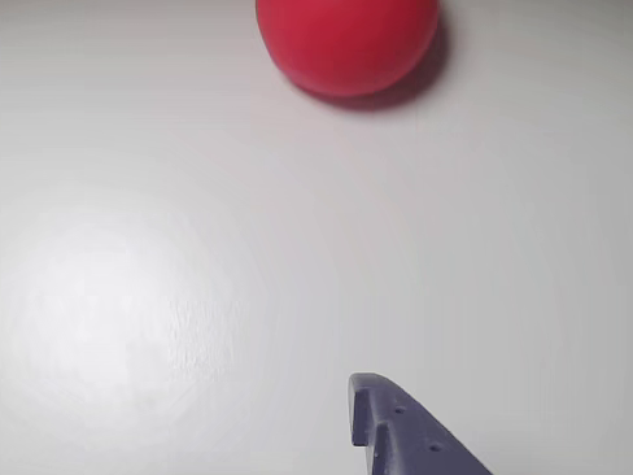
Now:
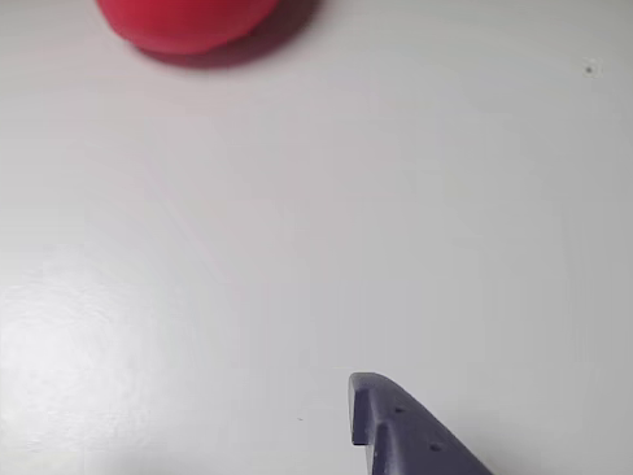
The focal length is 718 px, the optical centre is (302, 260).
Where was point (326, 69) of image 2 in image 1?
[447, 126]
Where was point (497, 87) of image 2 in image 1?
[585, 163]
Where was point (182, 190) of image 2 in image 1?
[318, 217]
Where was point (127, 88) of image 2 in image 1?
[274, 115]
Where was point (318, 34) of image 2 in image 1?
[443, 92]
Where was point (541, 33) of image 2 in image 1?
[627, 116]
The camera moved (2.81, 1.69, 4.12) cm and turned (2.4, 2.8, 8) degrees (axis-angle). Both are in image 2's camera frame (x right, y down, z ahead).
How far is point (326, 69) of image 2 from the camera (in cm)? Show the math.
In image 1: (447, 126)
Lens distortion: too large to triangulate
Depth ~ 23.3 cm
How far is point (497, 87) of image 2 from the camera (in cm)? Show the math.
In image 1: (585, 163)
Lens distortion: too large to triangulate
Depth ~ 23.2 cm
